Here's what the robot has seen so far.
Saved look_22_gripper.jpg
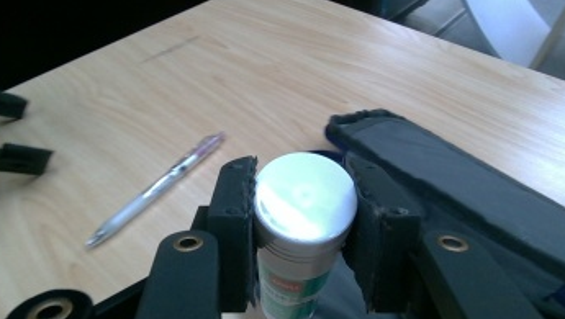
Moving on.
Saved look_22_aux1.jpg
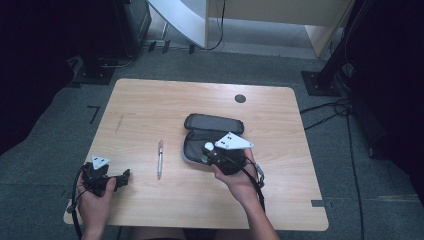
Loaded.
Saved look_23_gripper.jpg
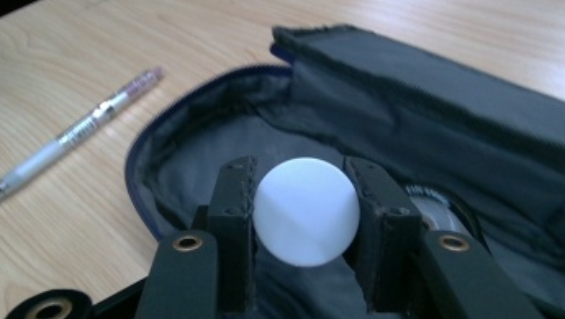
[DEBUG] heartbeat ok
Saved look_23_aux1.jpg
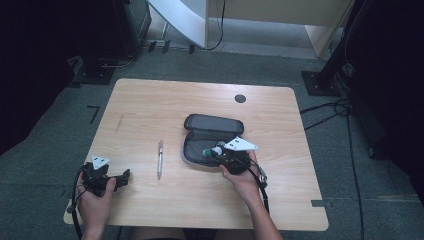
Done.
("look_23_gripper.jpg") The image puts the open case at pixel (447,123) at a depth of 16.7 cm.
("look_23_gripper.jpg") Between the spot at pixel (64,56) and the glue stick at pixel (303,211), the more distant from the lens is the spot at pixel (64,56).
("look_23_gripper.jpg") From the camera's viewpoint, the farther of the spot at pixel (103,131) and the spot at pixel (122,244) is the spot at pixel (103,131).
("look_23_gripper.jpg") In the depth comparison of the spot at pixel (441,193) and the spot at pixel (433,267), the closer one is the spot at pixel (433,267).
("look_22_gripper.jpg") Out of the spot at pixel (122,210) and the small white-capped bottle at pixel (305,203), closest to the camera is the small white-capped bottle at pixel (305,203).
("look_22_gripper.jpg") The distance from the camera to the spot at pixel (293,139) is 33.4 cm.
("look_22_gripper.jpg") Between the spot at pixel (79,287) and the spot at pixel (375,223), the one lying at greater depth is the spot at pixel (79,287).
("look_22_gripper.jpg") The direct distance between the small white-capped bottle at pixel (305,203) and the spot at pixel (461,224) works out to 17.6 cm.
